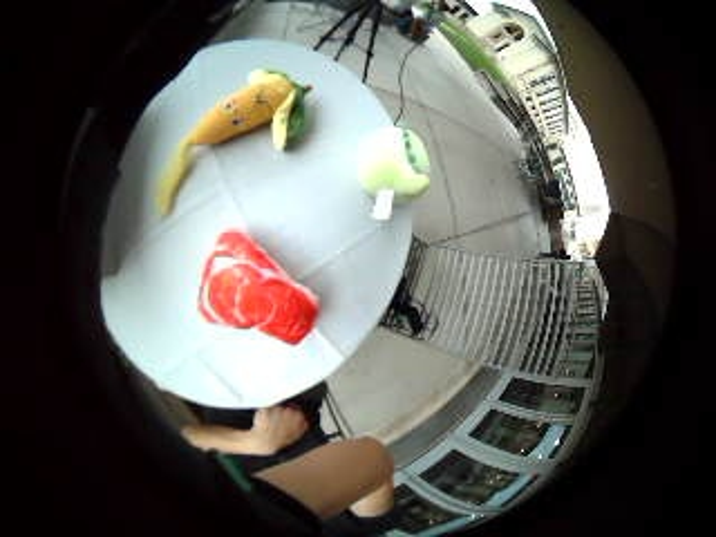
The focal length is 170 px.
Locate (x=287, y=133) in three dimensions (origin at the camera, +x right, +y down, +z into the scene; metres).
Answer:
(-0.121, -0.201, 0.214)

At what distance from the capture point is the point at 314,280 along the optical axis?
9.84 inches

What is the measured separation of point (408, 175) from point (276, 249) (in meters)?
0.223

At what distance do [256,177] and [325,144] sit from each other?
0.131 metres

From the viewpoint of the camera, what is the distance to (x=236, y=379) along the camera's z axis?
18.8cm

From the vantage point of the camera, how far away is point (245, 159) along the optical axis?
0.200m

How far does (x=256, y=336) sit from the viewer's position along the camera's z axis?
20.9 centimetres

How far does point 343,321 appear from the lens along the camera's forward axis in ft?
0.882

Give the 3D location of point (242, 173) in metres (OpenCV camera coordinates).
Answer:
(-0.181, -0.128, 0.201)

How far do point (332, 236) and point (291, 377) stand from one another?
0.243 m

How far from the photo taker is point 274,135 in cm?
20.9

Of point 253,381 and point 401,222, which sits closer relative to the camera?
point 253,381

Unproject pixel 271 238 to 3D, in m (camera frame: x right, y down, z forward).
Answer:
(-0.132, -0.029, 0.223)

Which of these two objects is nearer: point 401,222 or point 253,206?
point 253,206

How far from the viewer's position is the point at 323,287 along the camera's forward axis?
0.839ft

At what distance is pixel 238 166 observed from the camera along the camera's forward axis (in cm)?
19.7

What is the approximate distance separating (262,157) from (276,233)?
126mm

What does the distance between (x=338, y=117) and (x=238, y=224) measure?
26.8cm

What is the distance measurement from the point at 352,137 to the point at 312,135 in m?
0.076

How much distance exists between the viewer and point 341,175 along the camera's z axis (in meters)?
0.269
